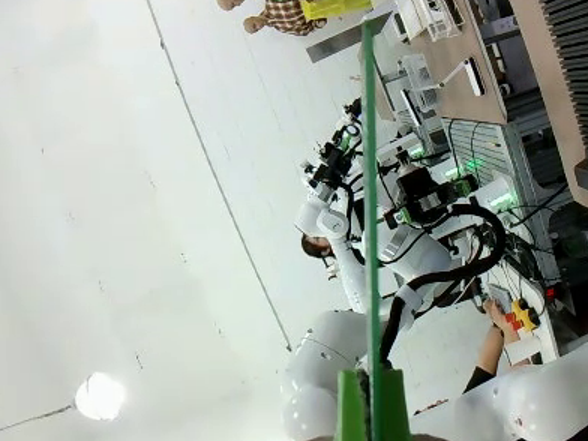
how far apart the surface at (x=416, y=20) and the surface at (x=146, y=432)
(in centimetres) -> 516cm.
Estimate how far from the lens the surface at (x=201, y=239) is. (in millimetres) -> 5298mm.
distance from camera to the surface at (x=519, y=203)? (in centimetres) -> 172cm.
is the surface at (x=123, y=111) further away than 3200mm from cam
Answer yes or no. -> Yes.
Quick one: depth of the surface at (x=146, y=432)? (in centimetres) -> 556cm.
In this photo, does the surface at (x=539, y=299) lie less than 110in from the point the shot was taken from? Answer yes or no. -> Yes.
